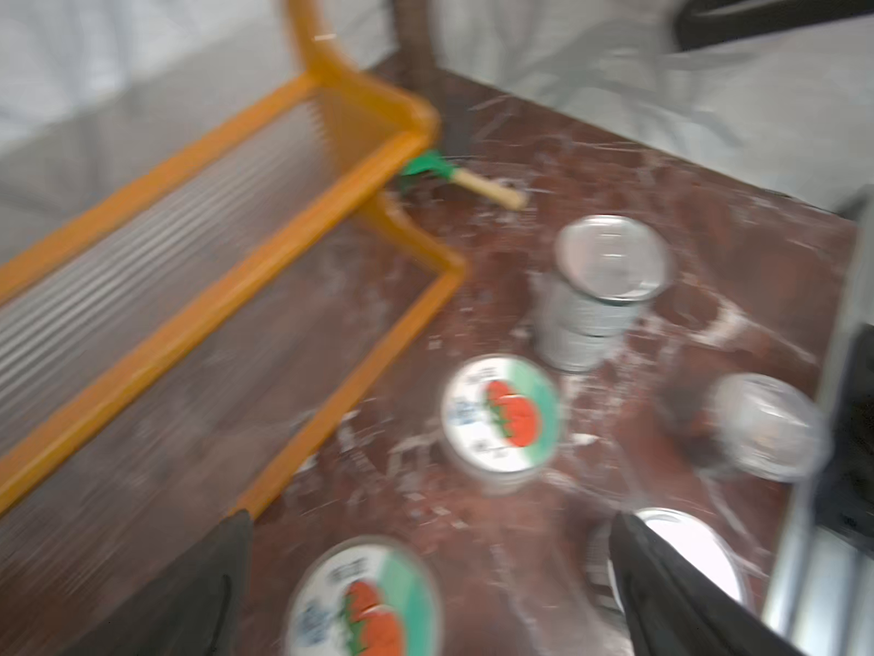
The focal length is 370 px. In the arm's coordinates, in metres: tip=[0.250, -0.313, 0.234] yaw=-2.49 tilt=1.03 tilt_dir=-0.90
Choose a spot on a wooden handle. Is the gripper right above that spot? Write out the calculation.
Wooden handle: at (507, 197)
Spot straight below the gripper: (438, 560)
Gap right in the image ~ 0.090 m
Gap up in the image ~ 0.354 m
Image right, in the arm's axes = (cos(yaw), sin(yaw)) = (cos(-2.49), sin(-2.49)) = (-0.795, -0.606)
Image up, in the arm's axes = (-sin(yaw), cos(yaw)) = (0.606, -0.795)
Move = gap right * image right + gap up * image up = 0.090 * (-0.795, -0.606) + 0.354 * (0.606, -0.795) = (0.143, -0.336) m
New position = tip + move = (0.250, -0.313) + (0.143, -0.336) = (0.393, -0.649) m
Length of the move = sqrt(0.143**2 + (-0.336)**2) = 0.365 m
Lined up (within 0.02 m)? 0.365 >= 0.02, so no
